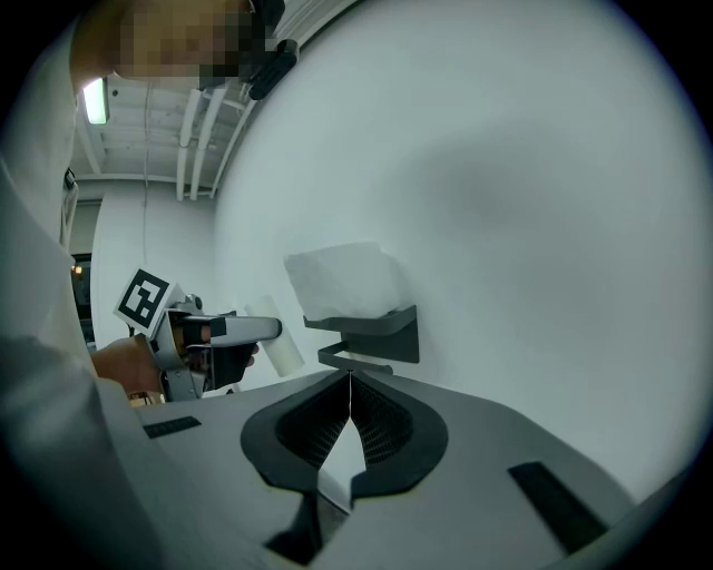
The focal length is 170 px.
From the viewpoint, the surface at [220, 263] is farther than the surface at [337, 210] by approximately 0.927 m.
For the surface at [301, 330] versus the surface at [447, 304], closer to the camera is the surface at [447, 304].
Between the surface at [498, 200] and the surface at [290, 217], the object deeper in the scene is the surface at [290, 217].
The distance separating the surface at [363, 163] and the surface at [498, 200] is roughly 0.246 m.
